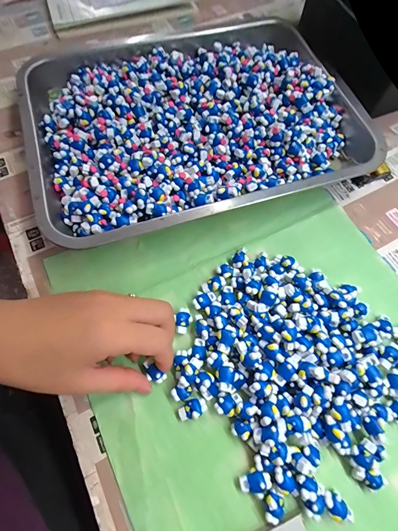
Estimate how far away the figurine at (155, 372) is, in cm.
22.7
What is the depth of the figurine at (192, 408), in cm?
21.8
